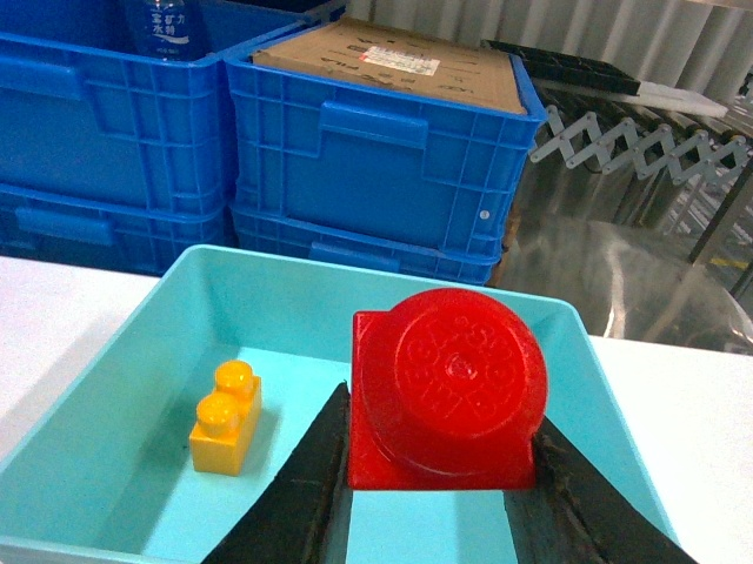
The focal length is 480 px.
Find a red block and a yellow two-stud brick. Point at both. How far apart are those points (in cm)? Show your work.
Red block: at (451, 370), depth ≈ 7.1 cm
Yellow two-stud brick: at (228, 411), depth ≈ 29.8 cm
Offset across the image ≈ 12.4 cm
Depth offset = 29.8 - 7.1 = 22.7 cm
Total distance = √(offset across the image² + depth offset²) = √(12.4² + 22.7²) = 25.9 cm
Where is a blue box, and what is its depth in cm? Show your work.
Position in the image: (412, 169)
Edge pixels: (238, 152), (524, 157)
Apparent size = √((524 - 238)² + (157 - 152)²) = 286 px
Physical size ≈ 29.3 cm
Distance from the camera = focal length · physical size / apparent size = 480 · 29.3 / 286 = 49.2 cm
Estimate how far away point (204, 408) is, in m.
0.297
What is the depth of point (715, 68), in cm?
179.1
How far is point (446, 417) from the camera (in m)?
0.068
